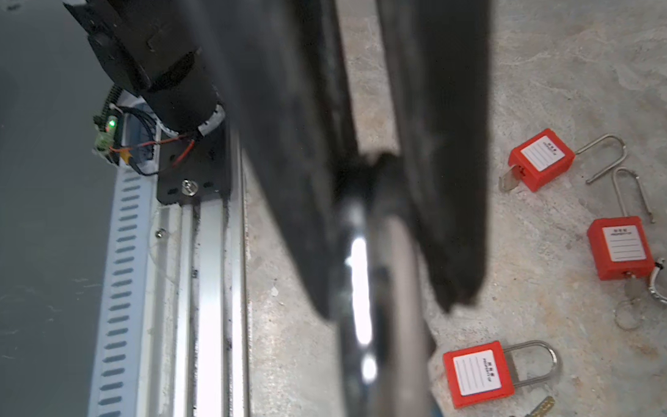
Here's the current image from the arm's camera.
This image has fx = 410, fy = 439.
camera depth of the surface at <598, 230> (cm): 32
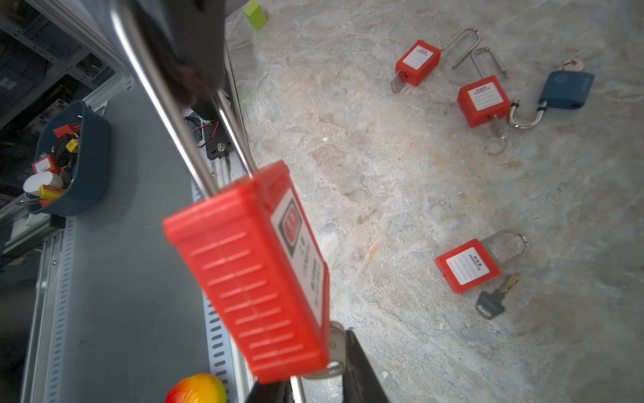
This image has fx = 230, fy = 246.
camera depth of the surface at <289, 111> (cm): 40
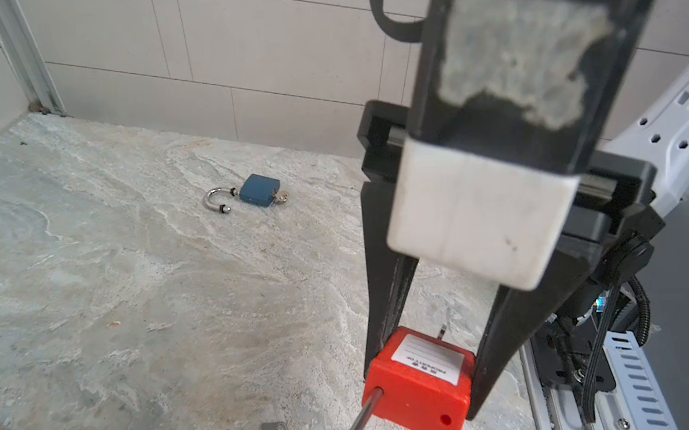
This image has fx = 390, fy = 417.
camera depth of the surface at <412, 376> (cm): 14
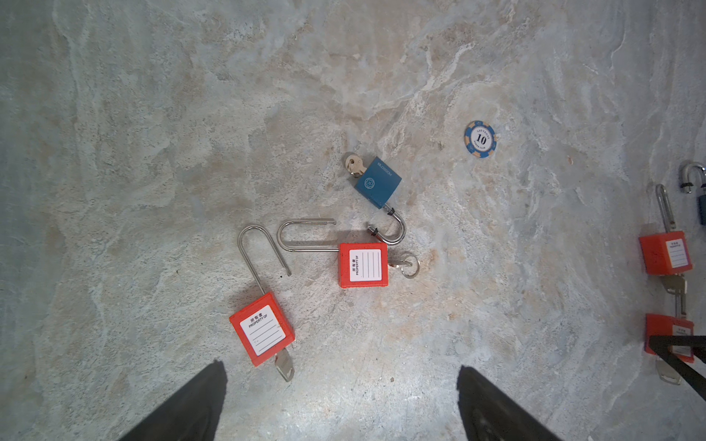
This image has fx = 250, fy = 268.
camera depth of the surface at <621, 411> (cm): 29
